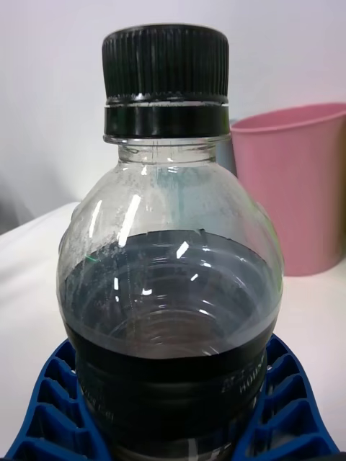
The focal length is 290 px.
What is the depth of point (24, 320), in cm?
51.0
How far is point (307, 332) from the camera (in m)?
0.34
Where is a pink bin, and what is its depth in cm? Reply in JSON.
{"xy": [292, 194], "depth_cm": 37.8}
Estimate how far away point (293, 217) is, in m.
0.39
